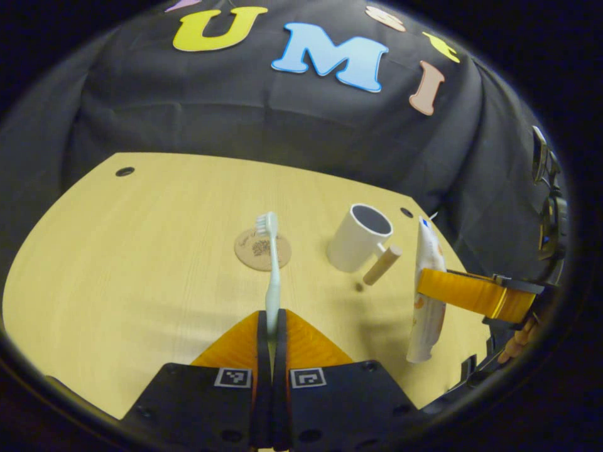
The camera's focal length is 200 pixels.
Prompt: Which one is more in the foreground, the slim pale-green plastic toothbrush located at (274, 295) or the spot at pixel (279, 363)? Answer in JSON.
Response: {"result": "spot at pixel (279, 363)"}

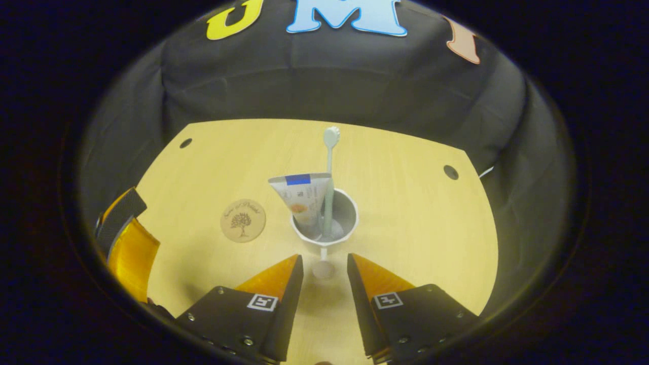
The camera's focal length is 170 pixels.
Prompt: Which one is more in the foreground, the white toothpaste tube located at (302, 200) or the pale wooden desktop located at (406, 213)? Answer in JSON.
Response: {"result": "white toothpaste tube"}

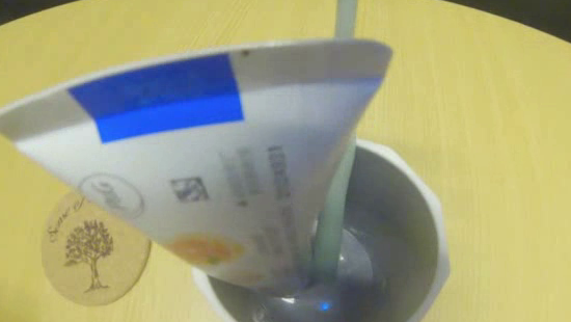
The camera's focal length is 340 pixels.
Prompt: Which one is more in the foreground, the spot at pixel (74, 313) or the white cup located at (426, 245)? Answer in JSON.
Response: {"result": "white cup located at (426, 245)"}

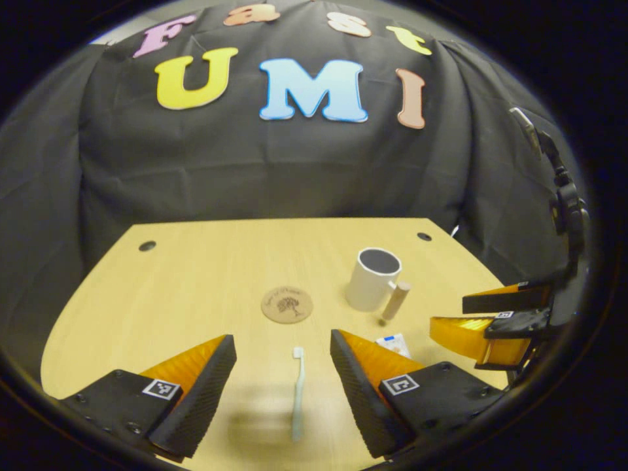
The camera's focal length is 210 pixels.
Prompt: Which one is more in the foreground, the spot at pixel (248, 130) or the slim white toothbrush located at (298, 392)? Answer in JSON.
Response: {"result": "slim white toothbrush located at (298, 392)"}

